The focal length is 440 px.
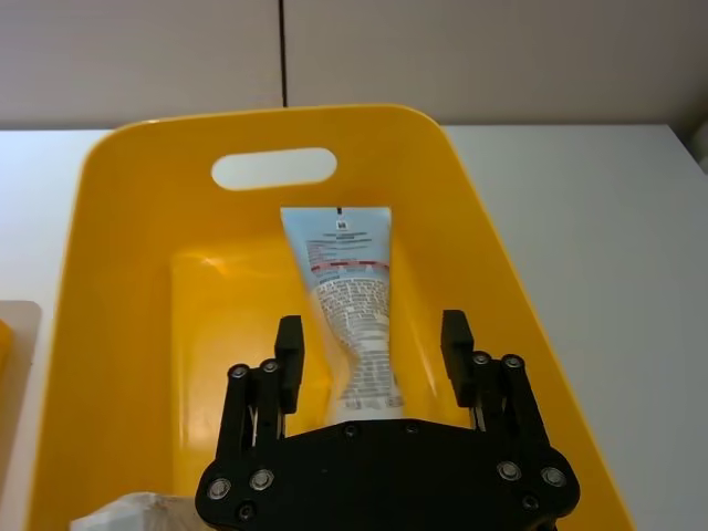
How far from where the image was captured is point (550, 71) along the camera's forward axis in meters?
0.392

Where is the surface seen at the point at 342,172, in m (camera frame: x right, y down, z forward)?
(-0.009, -0.063, 0.294)

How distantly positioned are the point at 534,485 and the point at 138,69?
38.9 centimetres

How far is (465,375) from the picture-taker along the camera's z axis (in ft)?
0.487

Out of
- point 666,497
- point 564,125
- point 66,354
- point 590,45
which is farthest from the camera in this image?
point 564,125

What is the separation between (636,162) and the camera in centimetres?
43.7

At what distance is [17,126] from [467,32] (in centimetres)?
39.2

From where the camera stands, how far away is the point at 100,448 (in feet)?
0.603

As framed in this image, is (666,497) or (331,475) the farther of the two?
(666,497)

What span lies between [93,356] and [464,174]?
200mm

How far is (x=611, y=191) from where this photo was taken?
1.358 feet

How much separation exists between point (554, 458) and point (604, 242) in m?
0.332

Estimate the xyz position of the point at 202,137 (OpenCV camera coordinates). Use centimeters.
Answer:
(-8.7, -7.2, 24.6)

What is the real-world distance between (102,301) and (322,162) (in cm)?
22.9

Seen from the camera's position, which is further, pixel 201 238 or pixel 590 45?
pixel 590 45

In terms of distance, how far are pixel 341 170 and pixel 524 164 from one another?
22.5cm

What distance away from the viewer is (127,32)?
1.050ft

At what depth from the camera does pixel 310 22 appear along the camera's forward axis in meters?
0.333

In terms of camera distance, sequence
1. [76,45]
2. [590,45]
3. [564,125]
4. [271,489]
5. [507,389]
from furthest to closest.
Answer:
[564,125] > [590,45] > [76,45] > [507,389] > [271,489]

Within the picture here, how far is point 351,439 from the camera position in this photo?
112 millimetres

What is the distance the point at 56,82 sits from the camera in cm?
34.6

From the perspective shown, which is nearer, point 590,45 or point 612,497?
point 612,497

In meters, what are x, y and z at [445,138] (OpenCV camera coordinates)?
(0.051, -0.072, 0.246)
